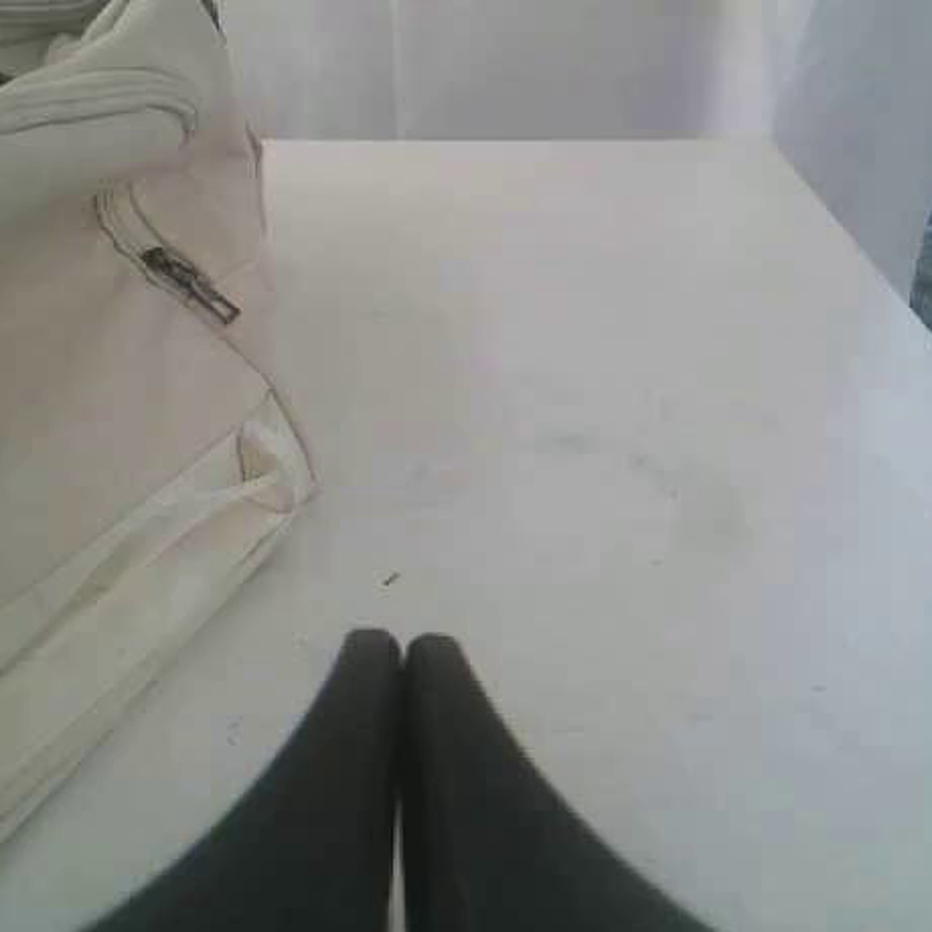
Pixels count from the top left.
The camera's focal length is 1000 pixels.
To reach the bag at (29, 456), the hand has to go left.
